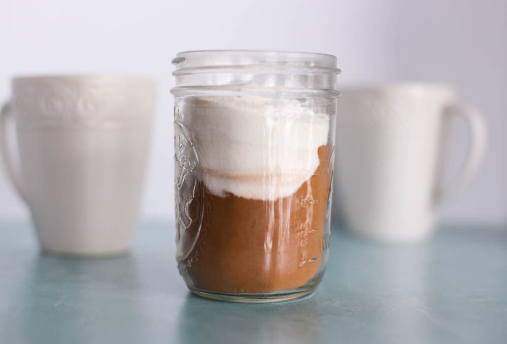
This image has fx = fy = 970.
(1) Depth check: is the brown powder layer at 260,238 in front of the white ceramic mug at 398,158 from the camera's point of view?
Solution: Yes
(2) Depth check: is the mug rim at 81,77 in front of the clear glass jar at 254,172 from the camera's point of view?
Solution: No
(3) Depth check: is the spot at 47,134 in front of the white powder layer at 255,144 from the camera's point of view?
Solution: No
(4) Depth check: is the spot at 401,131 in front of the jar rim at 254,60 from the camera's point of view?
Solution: No
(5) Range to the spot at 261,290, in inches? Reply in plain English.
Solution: In camera coordinates, the spot at 261,290 has a depth of 18.8 in.
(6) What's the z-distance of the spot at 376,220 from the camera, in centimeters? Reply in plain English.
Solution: From the lens, the spot at 376,220 is about 69.5 cm away.
